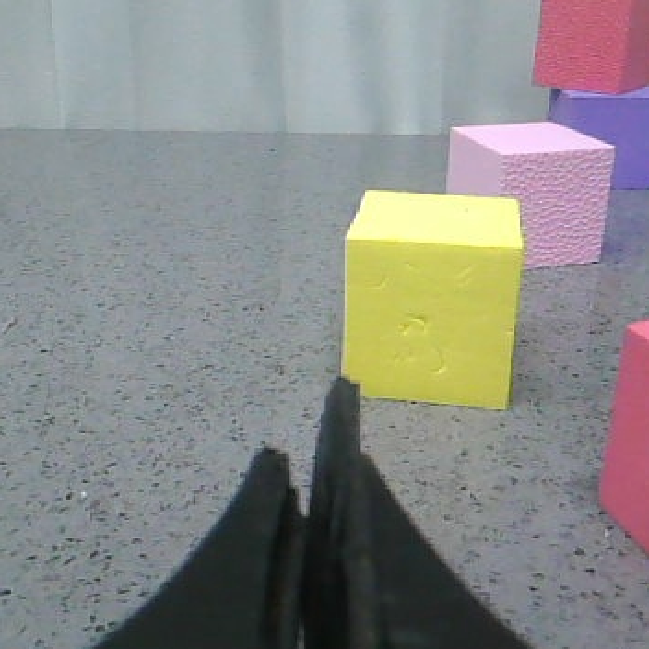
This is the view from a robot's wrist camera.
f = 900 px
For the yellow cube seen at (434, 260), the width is 59mm.
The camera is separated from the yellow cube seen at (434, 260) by 304mm.
